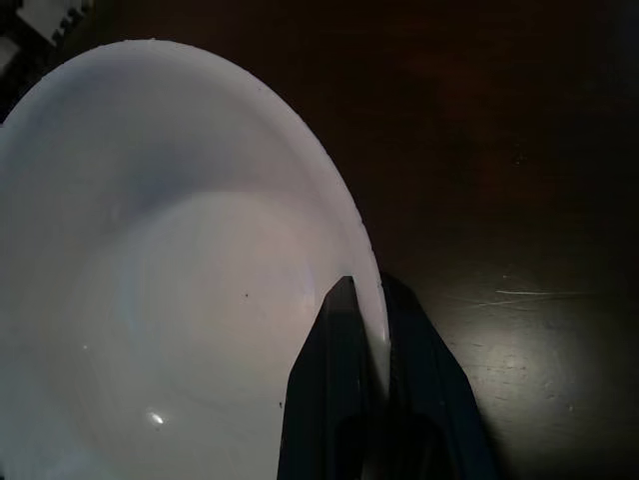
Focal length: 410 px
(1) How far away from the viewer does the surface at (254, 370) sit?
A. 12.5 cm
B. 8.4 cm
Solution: A
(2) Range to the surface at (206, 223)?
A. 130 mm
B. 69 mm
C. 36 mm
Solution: A
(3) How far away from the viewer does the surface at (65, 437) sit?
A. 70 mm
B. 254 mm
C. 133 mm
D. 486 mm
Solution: C
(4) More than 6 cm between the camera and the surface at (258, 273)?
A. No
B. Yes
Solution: B
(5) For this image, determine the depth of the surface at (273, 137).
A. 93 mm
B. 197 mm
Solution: A
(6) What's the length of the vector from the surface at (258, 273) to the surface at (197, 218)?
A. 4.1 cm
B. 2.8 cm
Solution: B
